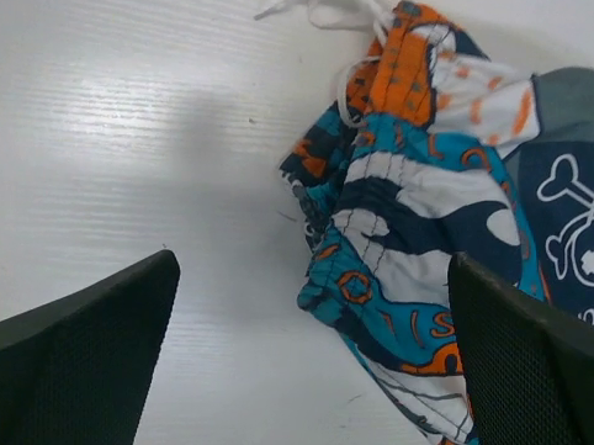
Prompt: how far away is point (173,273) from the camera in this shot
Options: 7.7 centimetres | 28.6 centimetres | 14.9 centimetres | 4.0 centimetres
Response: 14.9 centimetres

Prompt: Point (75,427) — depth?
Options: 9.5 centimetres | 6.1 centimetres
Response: 9.5 centimetres

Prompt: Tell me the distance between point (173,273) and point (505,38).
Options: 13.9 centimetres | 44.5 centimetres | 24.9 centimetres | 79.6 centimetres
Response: 24.9 centimetres

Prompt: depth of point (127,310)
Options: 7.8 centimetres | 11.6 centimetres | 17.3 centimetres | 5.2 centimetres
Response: 11.6 centimetres

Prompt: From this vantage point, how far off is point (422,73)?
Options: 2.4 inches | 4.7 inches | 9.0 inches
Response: 9.0 inches

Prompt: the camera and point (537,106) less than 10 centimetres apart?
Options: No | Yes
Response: No

